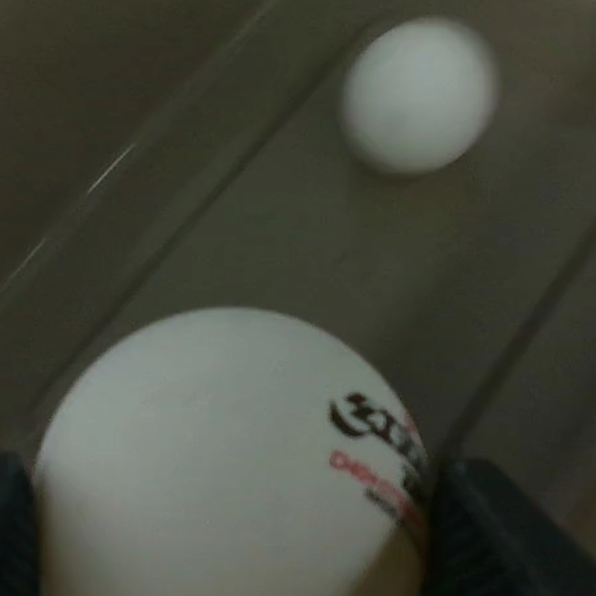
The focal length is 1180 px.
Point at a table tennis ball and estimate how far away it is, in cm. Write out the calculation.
Pixel: (229, 476)
Edges: (40, 508), (421, 508)
Size in the image = 421 - 40 = 381 px
True size: about 3.6 cm
Distance from the camera = focal length * true size / size in the image = 1180 * 3.6 / 381 = 11.1 cm
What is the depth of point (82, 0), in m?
0.309
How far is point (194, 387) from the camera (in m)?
0.113
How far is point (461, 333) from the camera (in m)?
0.309
